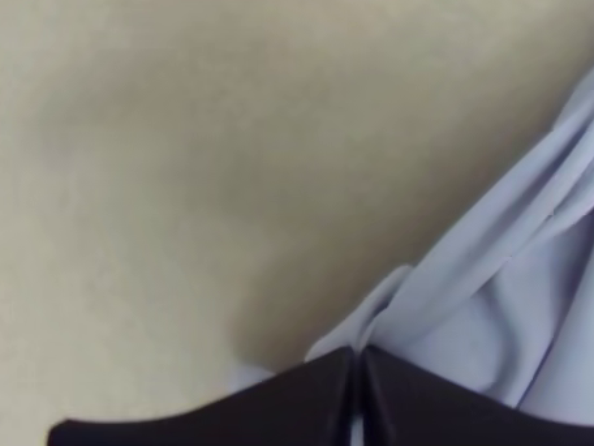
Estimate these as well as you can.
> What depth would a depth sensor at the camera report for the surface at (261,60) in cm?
~17.3 cm
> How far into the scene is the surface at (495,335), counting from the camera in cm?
~12.7 cm
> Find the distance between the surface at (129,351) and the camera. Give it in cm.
~16.4 cm
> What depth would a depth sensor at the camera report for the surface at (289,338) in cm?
~16.4 cm
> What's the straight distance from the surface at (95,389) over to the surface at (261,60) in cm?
~14.9 cm
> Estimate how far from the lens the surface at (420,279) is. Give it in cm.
~12.6 cm
